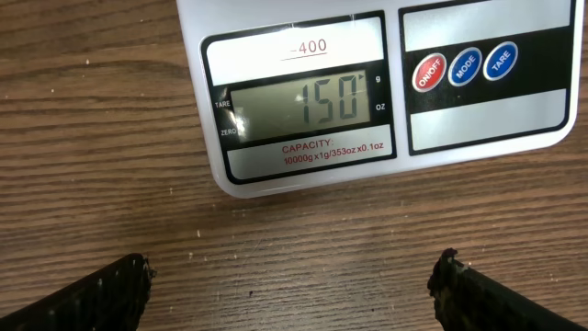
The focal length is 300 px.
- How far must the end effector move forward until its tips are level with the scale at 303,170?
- 1.4in
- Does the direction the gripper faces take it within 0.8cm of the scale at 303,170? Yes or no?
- No
